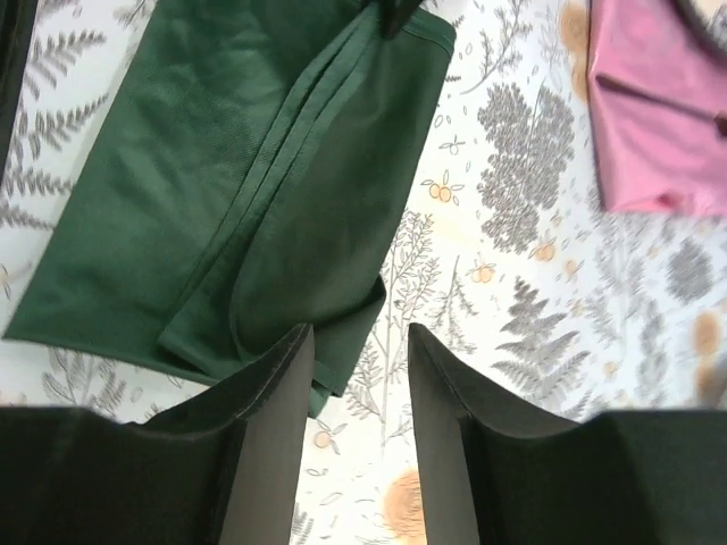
how much left or right till im lined up with the pink cloth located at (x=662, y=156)
a. left: 24 centimeters
b. right: 24 centimeters
b
How far forward of the tool tip is the pink cloth, along the tool axis?
a. 14 centimeters
b. 23 centimeters
b
